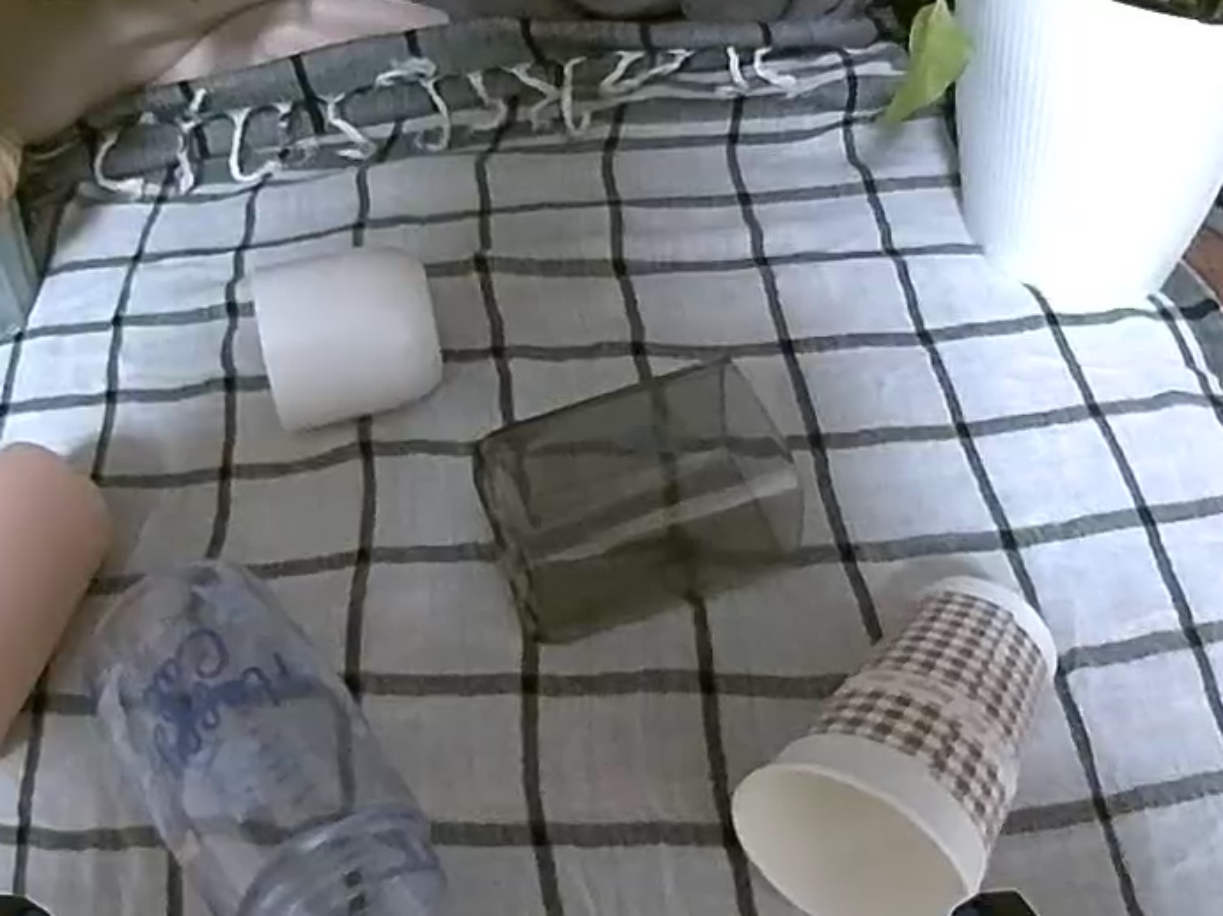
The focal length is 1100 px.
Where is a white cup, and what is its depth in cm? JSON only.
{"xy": [350, 339], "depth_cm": 38.7}
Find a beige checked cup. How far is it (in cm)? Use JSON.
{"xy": [881, 812], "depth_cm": 24.1}
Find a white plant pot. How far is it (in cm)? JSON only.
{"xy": [1098, 116], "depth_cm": 33.2}
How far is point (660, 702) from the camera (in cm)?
34.0
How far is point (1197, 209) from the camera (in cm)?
36.5
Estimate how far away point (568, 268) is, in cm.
46.1
